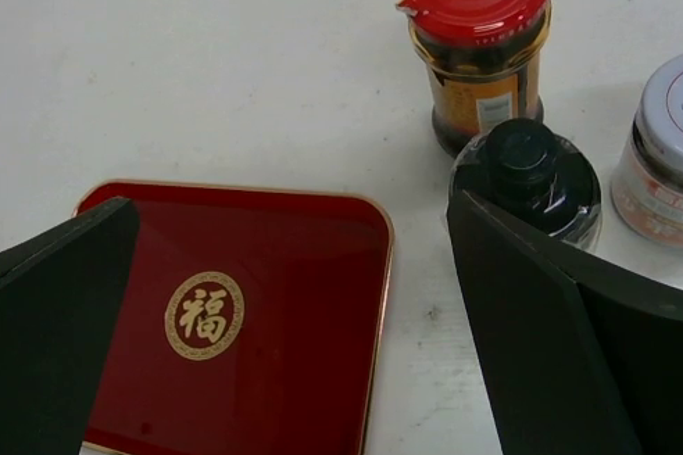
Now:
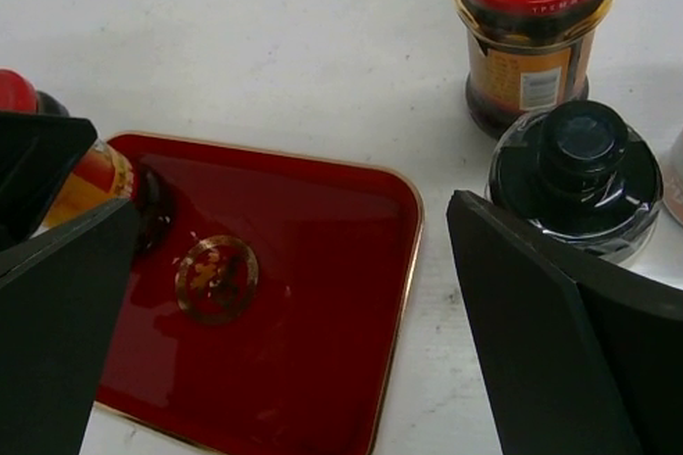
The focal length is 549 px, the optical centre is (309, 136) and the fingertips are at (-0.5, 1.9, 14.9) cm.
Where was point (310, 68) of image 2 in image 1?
[288, 108]
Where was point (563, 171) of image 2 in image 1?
[508, 181]
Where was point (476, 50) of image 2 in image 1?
[435, 82]
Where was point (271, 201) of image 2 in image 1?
[255, 236]
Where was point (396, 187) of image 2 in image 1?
[371, 214]
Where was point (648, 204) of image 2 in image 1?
[587, 208]
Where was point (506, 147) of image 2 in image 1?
[461, 166]
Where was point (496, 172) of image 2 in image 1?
[453, 189]
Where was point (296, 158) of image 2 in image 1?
[278, 193]
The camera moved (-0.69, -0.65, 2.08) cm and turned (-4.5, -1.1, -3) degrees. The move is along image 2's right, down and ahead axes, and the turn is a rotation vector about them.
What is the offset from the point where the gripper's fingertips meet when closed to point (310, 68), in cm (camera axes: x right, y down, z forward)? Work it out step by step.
Same point in image 1: (288, 108)
Lens distortion: small
With the camera's turn undone = (288, 108) rotated by (4.5, 1.1, 3) degrees = (301, 64)
Disparity in x = 301 - 310 = -9 px, too small to triangulate
Estimated depth: about 38.9 cm
Right of the camera = (x - centre x) * depth / focal length = (310 - 309) * 38.9 / 549 = 0.1 cm
Down from the camera = (y - centre y) * depth / focal length = (68 - 136) * 38.9 / 549 = -4.8 cm
Offset = (right, down, depth) - fingertips = (0.1, -4.8, 38.9) - (-0.5, 1.9, 14.9) = (0.6, -6.7, 24.0) cm
Is that point where the fingertips would close? no
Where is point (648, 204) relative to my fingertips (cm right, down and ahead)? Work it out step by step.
Same point in image 1: (587, 208)
Lens distortion: small
With the camera's turn undone = (587, 208) rotated by (4.5, 1.1, 3) degrees = (595, 180)
Disparity in x = 595 - 648 = -53 px
Pixels from centre = 595 - 309 = 286 px
Depth = (focal length * move right - pixels from centre * move ahead) / disparity = (549 * (-0.69) - 286 * 2.08) / (-53) = (-378.81 - 594.88) / (-53) = -973.69 / (-53) = 18.4 cm
Right of the camera: about 11.6 cm
Down from the camera: about 2.3 cm
Offset = (right, down, depth) - fingertips = (11.6, 2.3, 18.4) - (-0.5, 1.9, 14.9) = (12.1, 0.4, 3.5) cm
Is that point where the fingertips would close? no
